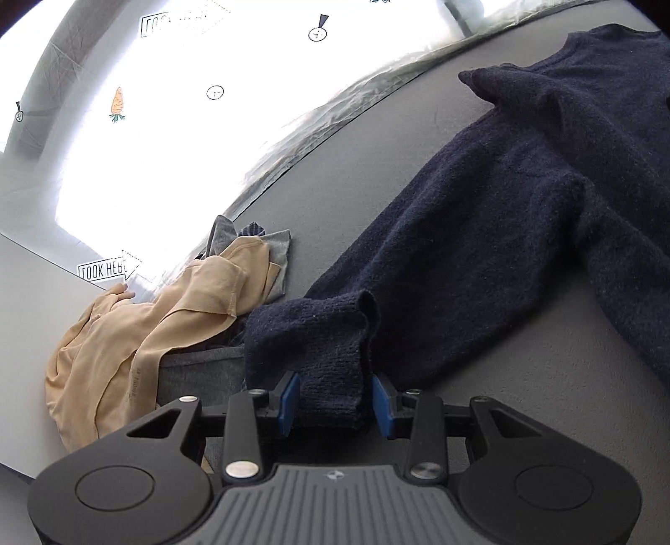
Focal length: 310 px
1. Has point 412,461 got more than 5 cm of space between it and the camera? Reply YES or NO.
YES
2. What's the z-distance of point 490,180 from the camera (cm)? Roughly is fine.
20 cm
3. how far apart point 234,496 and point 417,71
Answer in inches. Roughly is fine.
22 in
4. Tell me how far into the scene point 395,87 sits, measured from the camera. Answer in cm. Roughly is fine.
41 cm
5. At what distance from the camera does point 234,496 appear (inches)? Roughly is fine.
2 in
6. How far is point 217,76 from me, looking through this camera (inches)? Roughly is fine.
15 in
